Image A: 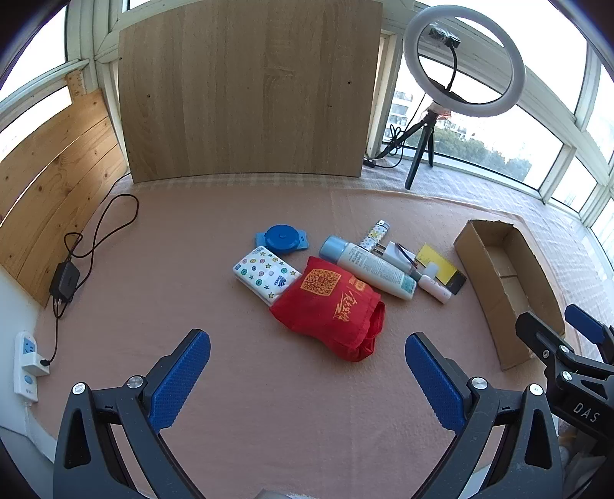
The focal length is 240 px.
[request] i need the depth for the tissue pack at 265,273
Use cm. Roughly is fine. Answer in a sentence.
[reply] Its depth is about 29 cm.
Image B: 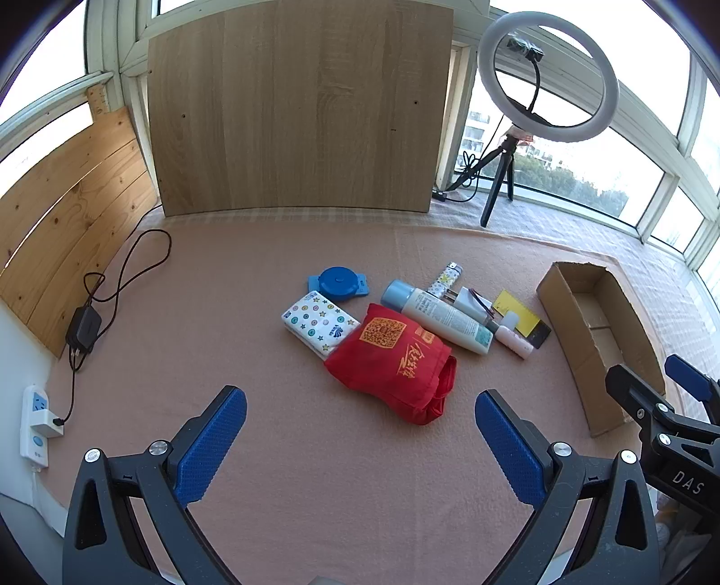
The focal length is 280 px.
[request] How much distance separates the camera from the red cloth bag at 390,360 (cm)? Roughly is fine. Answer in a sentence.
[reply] The depth is 25 cm.
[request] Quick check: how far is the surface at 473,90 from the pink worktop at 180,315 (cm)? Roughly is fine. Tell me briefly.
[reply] About 63 cm.
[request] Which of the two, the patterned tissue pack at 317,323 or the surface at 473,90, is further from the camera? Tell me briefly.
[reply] The surface at 473,90, by depth.
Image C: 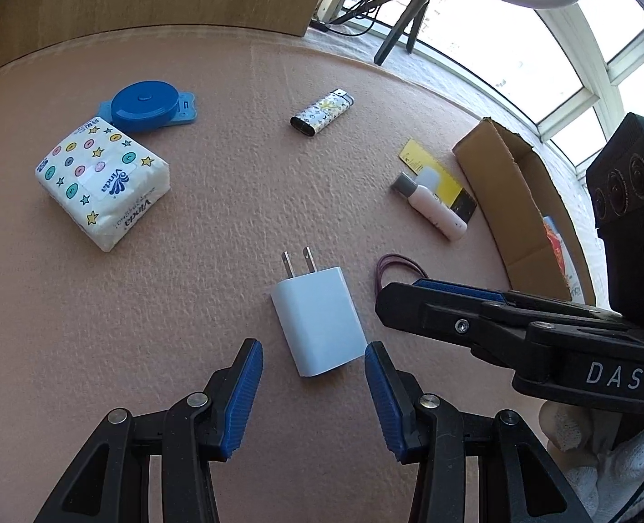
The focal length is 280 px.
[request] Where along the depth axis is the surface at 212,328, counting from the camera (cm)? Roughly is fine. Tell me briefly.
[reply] Maybe 13 cm.
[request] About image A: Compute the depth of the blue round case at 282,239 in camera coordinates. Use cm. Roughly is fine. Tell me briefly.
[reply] Close to 34 cm.
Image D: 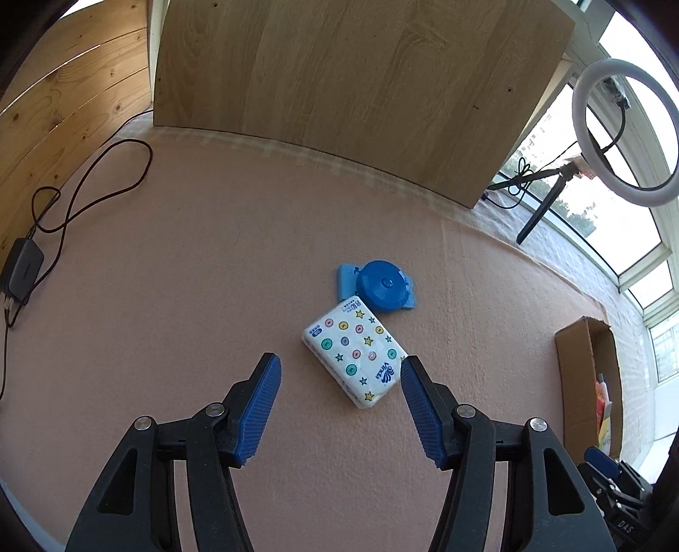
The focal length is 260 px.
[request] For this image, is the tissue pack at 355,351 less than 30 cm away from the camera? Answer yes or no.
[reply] yes
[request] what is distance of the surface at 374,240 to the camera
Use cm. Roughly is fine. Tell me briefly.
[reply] 28 cm or so.
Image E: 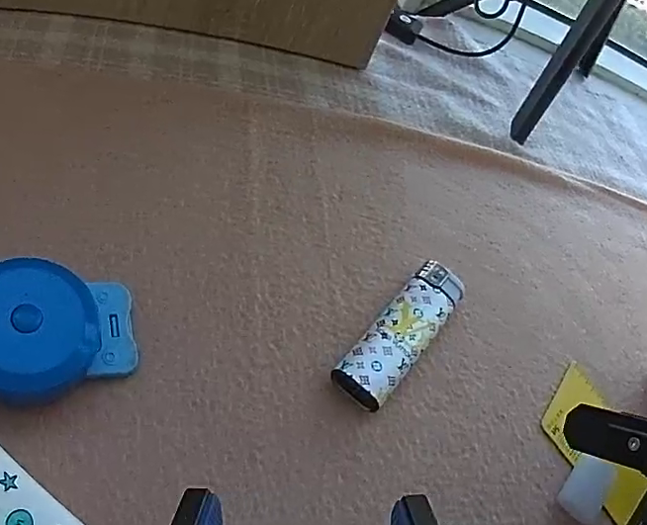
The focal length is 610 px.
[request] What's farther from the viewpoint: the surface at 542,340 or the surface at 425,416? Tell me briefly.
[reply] The surface at 542,340.
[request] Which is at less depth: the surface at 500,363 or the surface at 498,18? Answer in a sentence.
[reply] The closer one is the surface at 500,363.
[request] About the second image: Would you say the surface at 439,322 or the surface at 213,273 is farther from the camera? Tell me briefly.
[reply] Looks like the surface at 213,273.
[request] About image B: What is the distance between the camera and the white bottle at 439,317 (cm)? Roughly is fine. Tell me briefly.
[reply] About 31 cm from the camera.
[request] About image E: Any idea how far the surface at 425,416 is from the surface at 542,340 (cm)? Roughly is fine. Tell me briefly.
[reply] Somewhere around 9 cm.
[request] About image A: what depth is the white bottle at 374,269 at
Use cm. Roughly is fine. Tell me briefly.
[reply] About 31 cm.
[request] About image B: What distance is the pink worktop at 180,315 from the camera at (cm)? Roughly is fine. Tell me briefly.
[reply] Around 32 cm.
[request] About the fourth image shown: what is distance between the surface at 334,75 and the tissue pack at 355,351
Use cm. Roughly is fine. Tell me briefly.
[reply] Somewhere around 32 cm.
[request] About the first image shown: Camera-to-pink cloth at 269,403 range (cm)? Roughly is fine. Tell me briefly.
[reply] Close to 22 cm.
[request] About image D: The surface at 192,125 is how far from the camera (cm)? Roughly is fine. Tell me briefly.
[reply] Depth: 29 cm.
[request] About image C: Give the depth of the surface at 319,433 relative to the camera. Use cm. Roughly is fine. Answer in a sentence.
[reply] It's roughly 13 cm from the lens.
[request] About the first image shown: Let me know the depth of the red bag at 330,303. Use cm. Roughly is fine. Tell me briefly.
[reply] Looks like 25 cm.
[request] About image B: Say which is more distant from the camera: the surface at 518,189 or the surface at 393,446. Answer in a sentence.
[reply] The surface at 518,189, it's more distant.
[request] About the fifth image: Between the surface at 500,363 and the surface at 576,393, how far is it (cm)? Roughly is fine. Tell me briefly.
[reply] 5 cm
